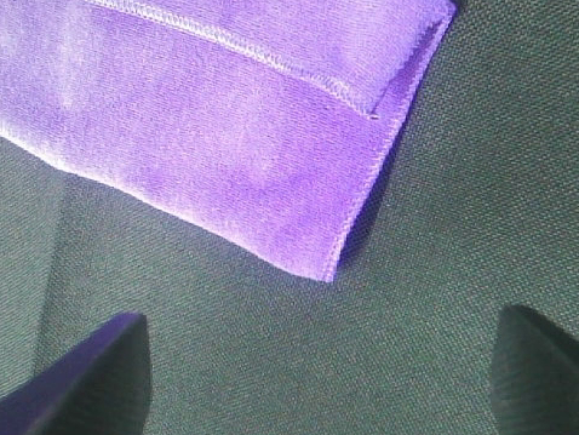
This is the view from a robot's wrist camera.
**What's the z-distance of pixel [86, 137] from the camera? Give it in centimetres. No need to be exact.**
approx. 30 cm

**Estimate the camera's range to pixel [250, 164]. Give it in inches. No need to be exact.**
approx. 11 in

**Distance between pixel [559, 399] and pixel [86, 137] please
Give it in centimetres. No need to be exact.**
approx. 26 cm

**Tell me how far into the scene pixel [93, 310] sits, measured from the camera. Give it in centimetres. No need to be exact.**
approx. 33 cm

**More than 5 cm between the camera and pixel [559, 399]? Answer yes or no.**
yes

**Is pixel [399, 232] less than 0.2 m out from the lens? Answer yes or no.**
no

